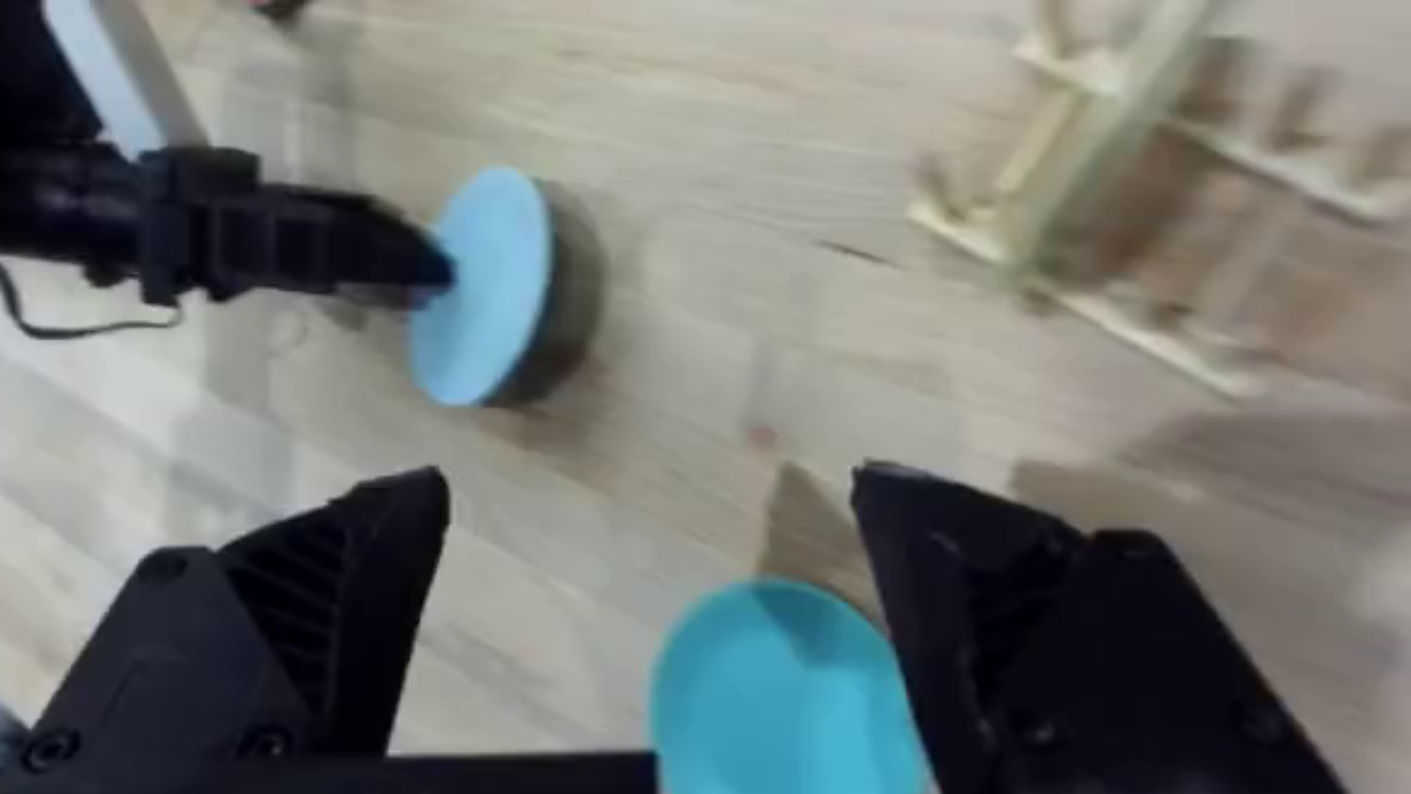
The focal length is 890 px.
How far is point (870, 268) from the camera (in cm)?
35.9
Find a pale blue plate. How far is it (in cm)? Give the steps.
Position in the image: (474, 326)
Edge pixels: (456, 404), (513, 170)
Size in pixels = √((513 - 456)² + (404 - 170)²) = 241 px
Real size ≈ 11.1 cm
Distance = focal length · real size / size in pixels = 890 · 11.1 / 241 = 41.0 cm
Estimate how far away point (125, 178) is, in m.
0.38
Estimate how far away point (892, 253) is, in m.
0.35
